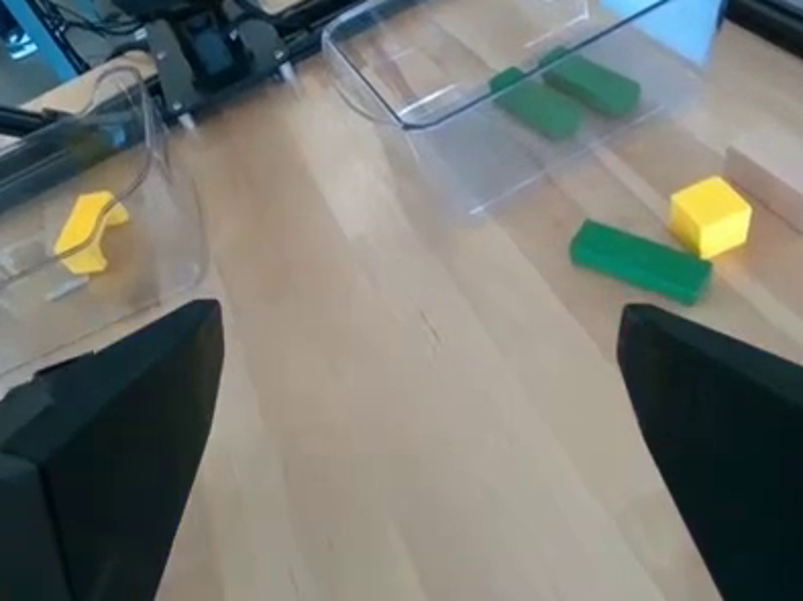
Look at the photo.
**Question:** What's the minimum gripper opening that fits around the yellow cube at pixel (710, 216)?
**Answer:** about 4 centimetres

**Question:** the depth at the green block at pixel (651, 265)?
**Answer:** about 36 centimetres

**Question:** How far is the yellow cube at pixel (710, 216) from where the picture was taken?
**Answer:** about 36 centimetres

